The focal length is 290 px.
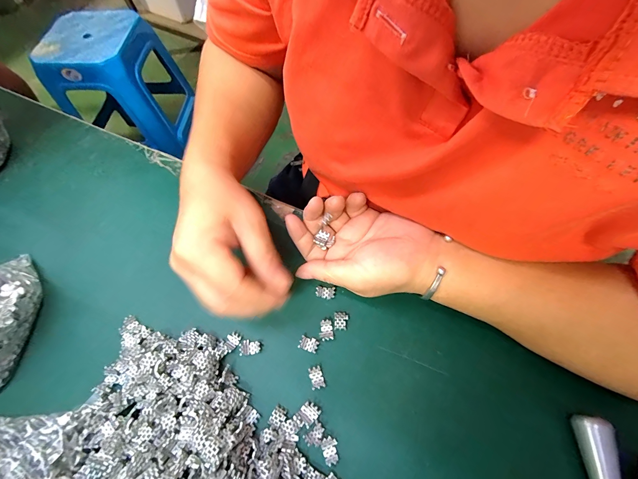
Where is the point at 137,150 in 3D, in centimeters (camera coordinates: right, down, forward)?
(-22.5, -11.1, 36.4)

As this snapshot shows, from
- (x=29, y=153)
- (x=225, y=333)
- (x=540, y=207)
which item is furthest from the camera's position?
(x=29, y=153)

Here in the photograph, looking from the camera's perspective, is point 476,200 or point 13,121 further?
point 13,121

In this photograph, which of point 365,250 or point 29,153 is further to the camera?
point 29,153

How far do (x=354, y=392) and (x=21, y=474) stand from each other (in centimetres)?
23.5

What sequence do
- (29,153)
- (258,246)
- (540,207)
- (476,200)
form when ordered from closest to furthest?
(540,207) < (476,200) < (258,246) < (29,153)

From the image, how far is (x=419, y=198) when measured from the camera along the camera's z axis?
21.6 cm

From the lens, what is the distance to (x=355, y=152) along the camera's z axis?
22.2cm

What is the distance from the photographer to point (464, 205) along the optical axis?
0.648 ft

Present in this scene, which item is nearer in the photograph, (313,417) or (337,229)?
(313,417)

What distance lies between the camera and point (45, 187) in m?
0.350

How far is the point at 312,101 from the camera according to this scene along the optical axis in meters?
0.219

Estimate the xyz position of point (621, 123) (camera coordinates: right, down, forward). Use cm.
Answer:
(12.5, -4.8, 12.2)

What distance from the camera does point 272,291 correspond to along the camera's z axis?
8.33 inches

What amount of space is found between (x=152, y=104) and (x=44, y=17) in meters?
1.530

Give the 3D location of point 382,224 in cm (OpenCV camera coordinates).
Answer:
(5.6, -1.3, 25.8)

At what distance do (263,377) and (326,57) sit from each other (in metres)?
0.246

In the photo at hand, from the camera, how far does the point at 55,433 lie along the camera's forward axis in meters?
0.223

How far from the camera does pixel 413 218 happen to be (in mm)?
236

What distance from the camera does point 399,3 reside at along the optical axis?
0.134 m

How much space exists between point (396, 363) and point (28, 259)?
37.9cm

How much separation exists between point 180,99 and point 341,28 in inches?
53.88

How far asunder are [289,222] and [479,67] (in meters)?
0.172
